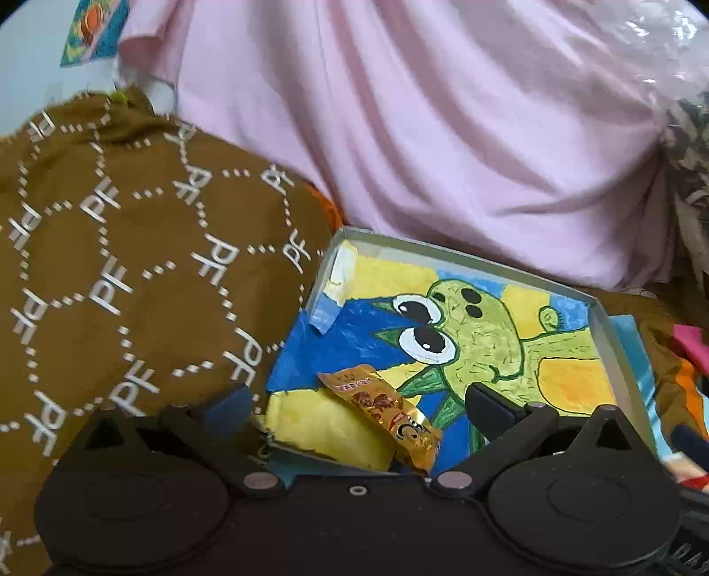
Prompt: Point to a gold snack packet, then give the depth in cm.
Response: (380, 417), 21.8 cm

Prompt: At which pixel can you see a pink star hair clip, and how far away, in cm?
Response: I can't tell, because I don't see any pink star hair clip.

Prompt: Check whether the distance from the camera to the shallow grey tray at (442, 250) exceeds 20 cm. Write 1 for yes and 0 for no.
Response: 1

